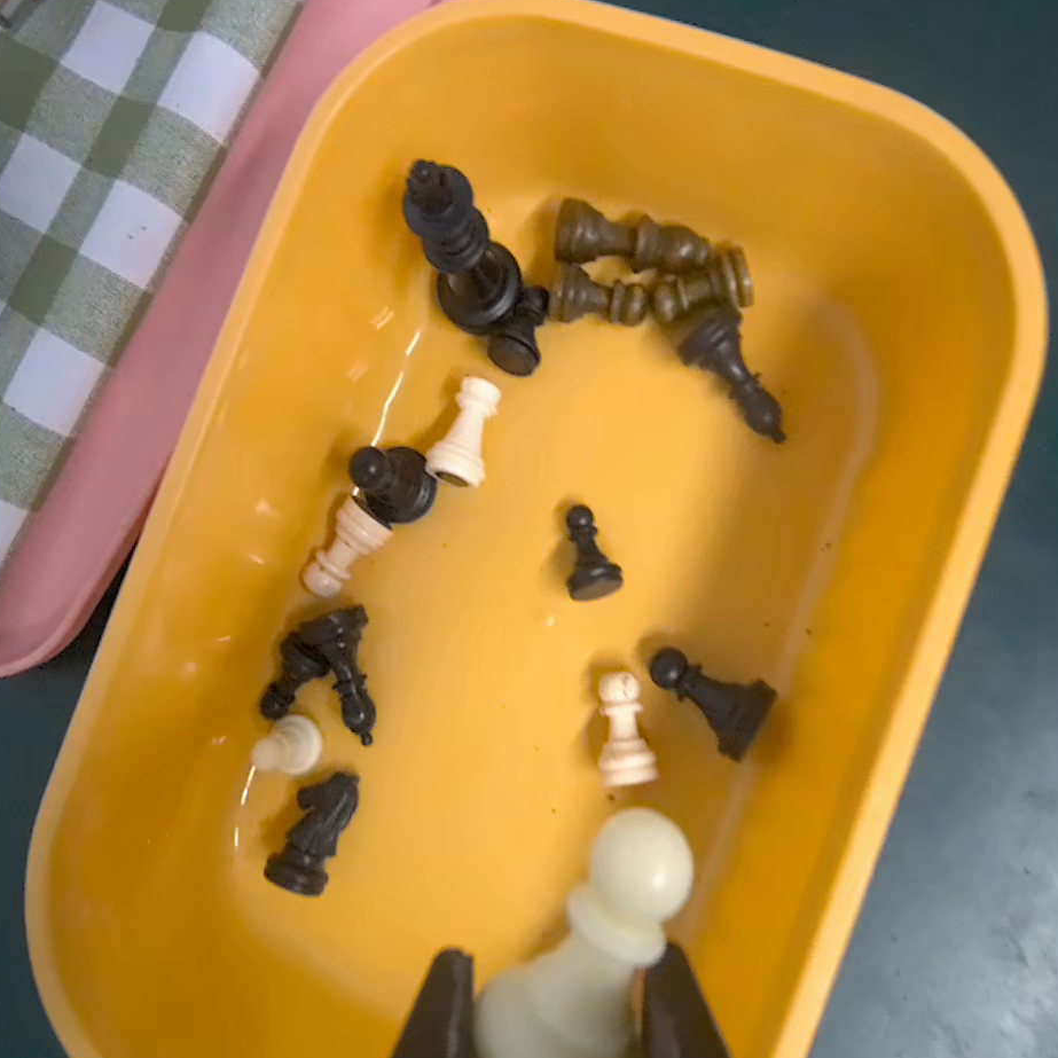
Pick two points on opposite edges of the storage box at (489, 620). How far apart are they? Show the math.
Real size: about 16.2 cm
Opposite edges: (156, 503), (907, 768)
Size in pixels = sqrt((907 - 156)^2 + (768 - 503)^2) = 796 px
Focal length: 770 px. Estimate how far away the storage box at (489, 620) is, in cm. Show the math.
Depth = focal length * real size / size in pixels = 770 * 16.2 / 796 = 15.7 cm
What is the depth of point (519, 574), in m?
0.218
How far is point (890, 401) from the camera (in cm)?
20.2
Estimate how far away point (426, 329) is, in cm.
22.8
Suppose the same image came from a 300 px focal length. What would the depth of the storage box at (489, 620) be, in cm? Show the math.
Depth = focal length * real size / size in pixels = 300 * 16.2 / 796 = 6.1 cm
